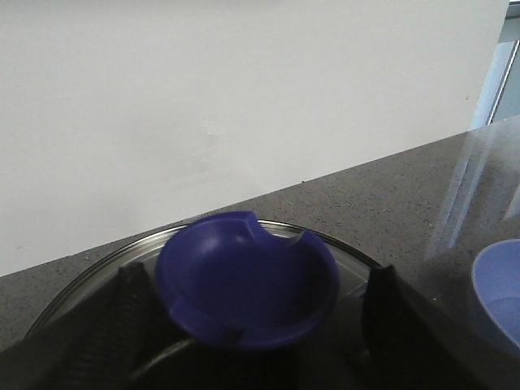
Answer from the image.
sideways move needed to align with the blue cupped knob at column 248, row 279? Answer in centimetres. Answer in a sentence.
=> I need to move sideways to line up with the blue cupped knob at column 248, row 279, and the move is 0.4 centimeters to the left.
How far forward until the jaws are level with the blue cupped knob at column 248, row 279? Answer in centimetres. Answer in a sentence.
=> In the pointing direction, the distance still to close between the jaws and the blue cupped knob at column 248, row 279 is 2.1 centimeters.
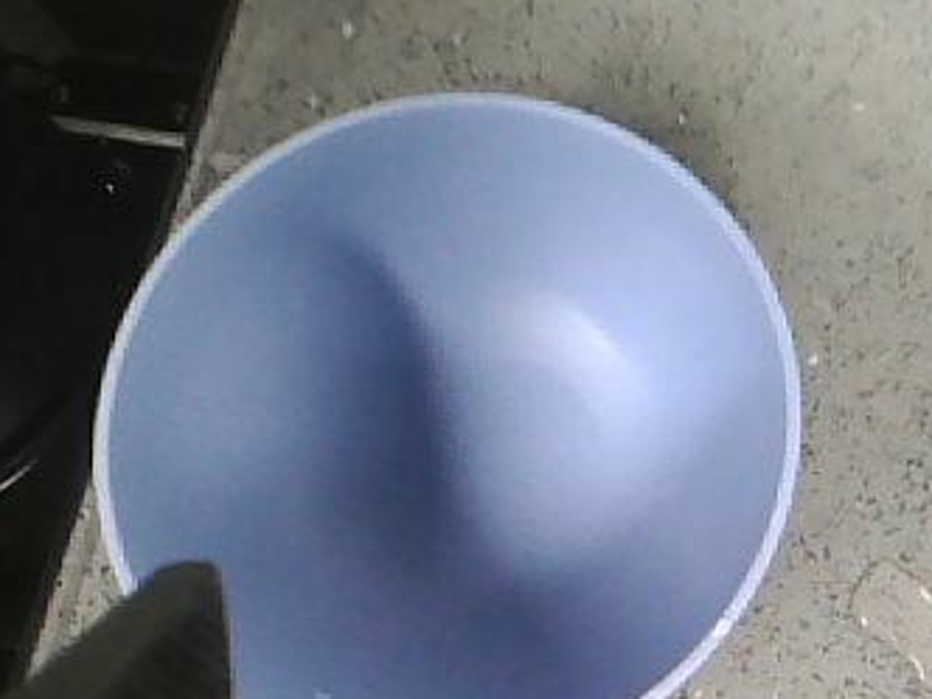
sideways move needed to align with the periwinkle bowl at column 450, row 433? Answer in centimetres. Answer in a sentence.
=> I need to move sideways to line up with the periwinkle bowl, and the move is 4.0 centimeters to the left.
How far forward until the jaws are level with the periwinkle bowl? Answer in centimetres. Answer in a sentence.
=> In the pointing direction, the distance still to close between the jaws and the periwinkle bowl is 21.8 centimeters.
